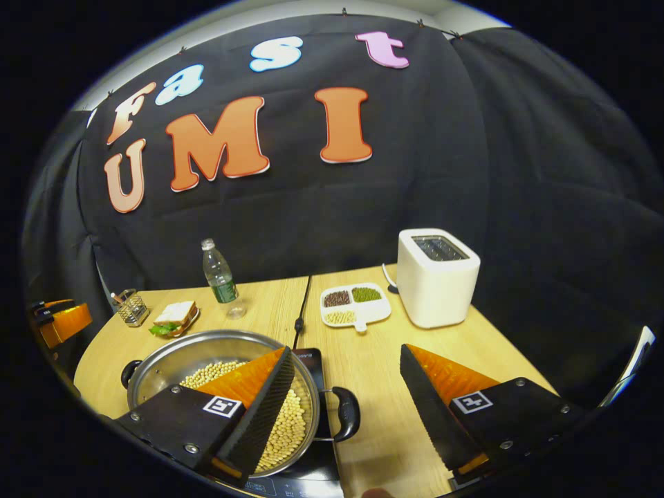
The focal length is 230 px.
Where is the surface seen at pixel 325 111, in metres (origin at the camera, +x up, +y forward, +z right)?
(0.487, 0.565, -0.027)

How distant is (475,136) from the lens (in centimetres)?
61.2

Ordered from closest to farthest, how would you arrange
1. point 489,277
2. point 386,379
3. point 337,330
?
point 386,379 → point 337,330 → point 489,277

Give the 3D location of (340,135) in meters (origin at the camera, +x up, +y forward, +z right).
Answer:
(0.400, 0.601, 0.023)

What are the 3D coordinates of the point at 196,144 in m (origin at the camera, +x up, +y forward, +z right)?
(0.388, 0.541, -0.444)

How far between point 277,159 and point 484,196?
0.779m

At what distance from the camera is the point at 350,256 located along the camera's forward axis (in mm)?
761

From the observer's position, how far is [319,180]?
653 mm

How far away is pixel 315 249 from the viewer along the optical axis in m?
0.738

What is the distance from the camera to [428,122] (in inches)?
23.37

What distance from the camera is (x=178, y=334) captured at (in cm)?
43.4

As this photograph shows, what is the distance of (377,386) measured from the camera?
0.929 ft

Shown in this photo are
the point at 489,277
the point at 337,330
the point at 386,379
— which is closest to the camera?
the point at 386,379

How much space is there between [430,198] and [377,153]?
257mm

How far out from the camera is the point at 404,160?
2.119 feet

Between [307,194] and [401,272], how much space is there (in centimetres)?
39.2

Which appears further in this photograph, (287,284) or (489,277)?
(489,277)

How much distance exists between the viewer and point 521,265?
58.0 centimetres

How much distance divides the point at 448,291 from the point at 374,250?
1.408ft

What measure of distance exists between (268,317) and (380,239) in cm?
46.4

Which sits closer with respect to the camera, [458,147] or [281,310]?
[281,310]

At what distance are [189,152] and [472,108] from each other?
105.2 cm
